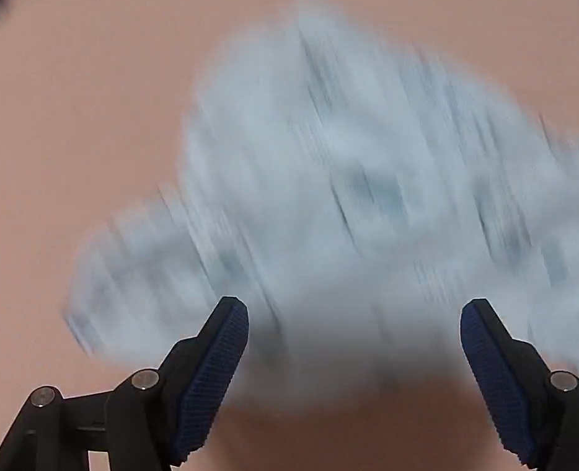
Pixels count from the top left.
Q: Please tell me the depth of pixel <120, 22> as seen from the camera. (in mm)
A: about 281 mm
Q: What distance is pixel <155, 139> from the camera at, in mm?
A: about 253 mm
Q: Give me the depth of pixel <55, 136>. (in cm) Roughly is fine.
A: about 26 cm
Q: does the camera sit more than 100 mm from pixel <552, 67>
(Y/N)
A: Y
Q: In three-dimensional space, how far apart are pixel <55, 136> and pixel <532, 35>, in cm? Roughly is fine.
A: about 43 cm
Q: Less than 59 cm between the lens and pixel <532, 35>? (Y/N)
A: Y
